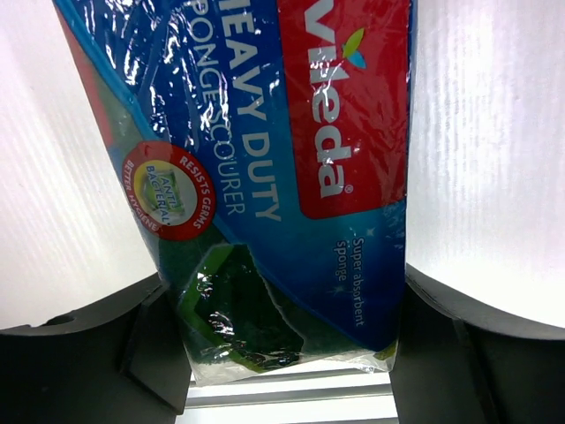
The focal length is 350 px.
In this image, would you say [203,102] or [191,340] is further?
[191,340]

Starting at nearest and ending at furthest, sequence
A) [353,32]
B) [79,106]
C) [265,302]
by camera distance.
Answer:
[353,32], [265,302], [79,106]

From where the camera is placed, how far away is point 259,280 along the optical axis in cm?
8.7

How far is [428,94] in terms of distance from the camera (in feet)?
0.46

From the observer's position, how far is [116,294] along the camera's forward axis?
9.5cm

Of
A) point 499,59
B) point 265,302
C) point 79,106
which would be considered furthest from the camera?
point 79,106

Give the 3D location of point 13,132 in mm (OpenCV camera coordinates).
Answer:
(-131, -38, 163)

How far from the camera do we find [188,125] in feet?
0.23

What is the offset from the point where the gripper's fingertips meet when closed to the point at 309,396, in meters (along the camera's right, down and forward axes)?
(0.013, 0.096, 0.066)

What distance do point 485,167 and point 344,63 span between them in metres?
0.11

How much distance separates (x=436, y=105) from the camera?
0.14 m

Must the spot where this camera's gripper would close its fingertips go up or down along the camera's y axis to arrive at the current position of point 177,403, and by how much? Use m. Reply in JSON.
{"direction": "down", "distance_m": 0.039}

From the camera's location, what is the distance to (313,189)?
3.03 inches

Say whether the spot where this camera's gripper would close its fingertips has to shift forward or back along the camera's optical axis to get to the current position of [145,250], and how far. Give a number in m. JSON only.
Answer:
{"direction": "forward", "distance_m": 0.034}

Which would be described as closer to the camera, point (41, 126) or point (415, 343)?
point (415, 343)

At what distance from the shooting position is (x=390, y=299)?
0.304ft

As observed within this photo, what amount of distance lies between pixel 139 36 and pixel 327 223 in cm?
5.4

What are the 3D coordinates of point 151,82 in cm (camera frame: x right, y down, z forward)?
(-2.7, -2.6, 6.7)

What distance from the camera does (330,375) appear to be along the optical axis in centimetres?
20.6

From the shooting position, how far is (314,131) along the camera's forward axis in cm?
7.2

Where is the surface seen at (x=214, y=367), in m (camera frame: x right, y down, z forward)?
(-0.022, 0.046, 0.102)

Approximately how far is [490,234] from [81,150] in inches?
7.80

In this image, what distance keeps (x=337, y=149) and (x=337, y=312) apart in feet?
0.14

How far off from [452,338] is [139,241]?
0.16m

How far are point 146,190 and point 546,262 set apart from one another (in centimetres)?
18.1

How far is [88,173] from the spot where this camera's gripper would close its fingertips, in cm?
10.7

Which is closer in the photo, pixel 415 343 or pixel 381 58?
pixel 381 58
